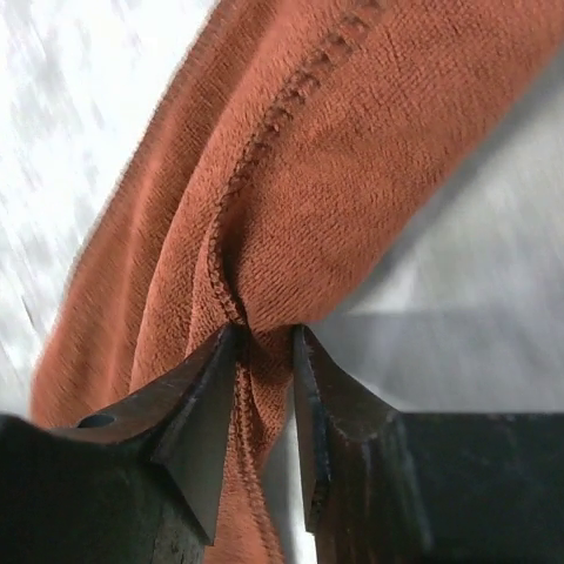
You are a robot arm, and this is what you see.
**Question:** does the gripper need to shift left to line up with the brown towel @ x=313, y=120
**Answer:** Nope.

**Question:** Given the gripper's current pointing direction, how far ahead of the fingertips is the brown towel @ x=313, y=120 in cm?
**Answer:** About 2.6 cm, forward only.

